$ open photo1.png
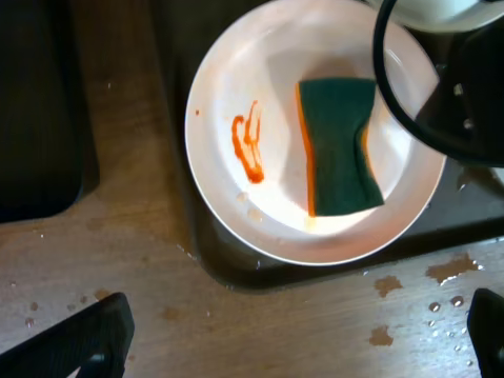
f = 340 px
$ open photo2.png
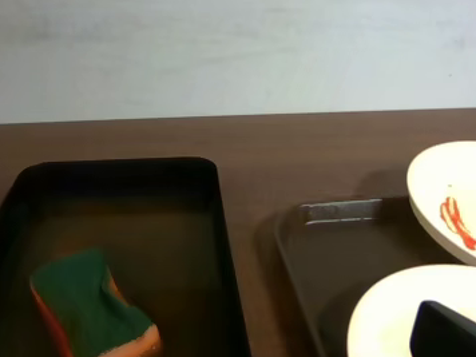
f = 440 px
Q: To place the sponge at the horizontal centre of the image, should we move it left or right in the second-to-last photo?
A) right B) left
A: B
